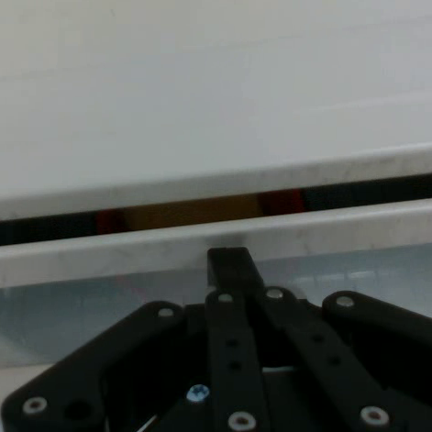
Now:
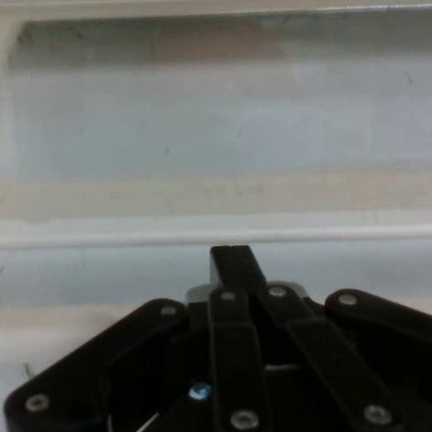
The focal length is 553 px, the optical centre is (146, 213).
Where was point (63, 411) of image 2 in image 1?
on the gripper
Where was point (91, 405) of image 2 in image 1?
on the gripper
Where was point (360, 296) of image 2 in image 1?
on the gripper
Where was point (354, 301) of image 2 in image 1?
on the gripper
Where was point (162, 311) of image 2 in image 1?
on the gripper
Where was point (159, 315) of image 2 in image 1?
on the gripper
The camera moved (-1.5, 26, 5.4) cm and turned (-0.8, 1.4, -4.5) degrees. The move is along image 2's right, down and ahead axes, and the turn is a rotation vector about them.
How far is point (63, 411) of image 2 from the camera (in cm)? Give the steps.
In image 1: it moves with the camera, so can't triangulate
Depth by eye ≈ 10.3 cm
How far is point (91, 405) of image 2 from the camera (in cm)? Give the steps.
In image 1: it moves with the camera, so can't triangulate
Depth by eye ≈ 10.5 cm
